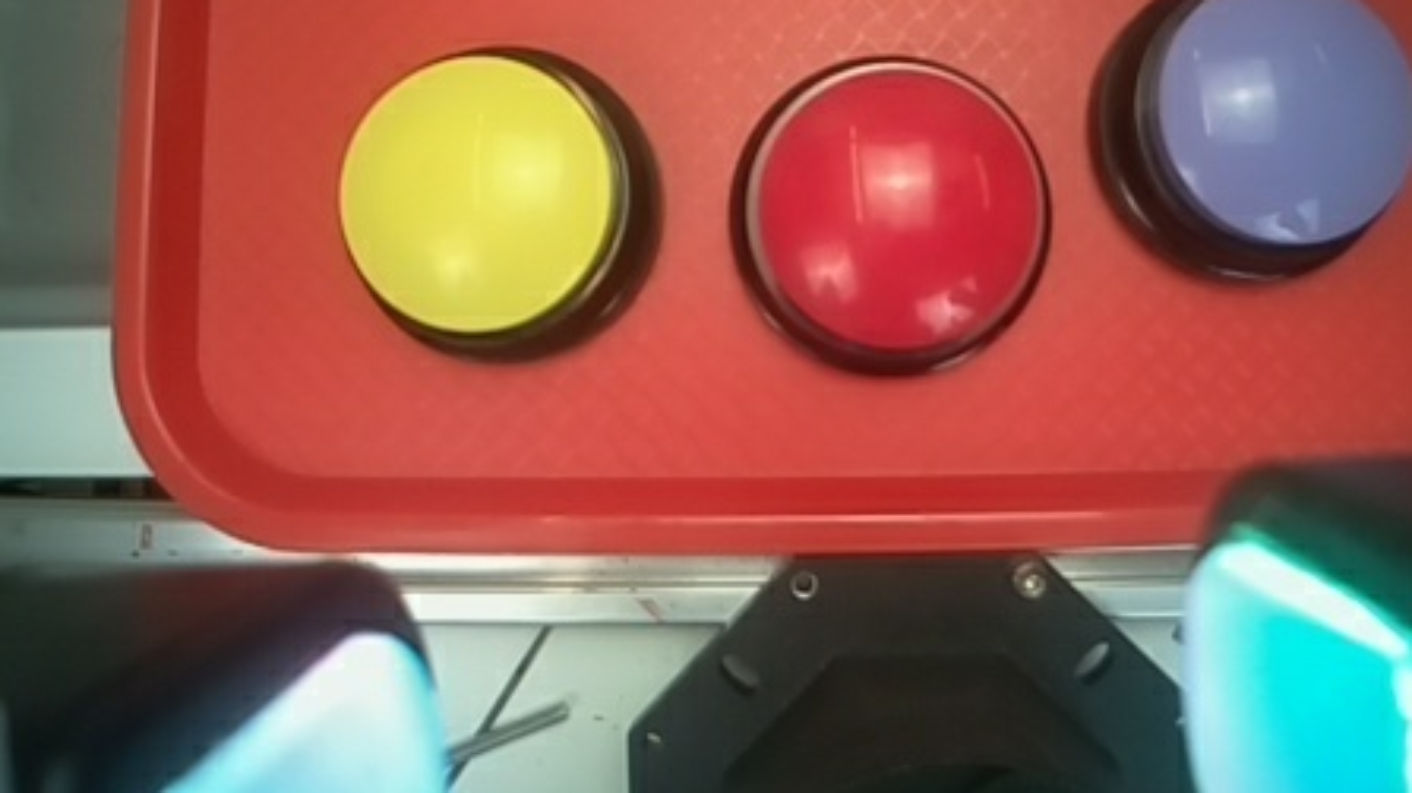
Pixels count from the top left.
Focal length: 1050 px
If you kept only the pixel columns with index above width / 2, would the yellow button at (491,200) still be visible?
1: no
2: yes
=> 1
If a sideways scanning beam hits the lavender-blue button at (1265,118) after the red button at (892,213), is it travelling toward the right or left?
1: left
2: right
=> 2
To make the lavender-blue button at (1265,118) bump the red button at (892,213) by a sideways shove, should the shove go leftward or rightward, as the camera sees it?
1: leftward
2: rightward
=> 1
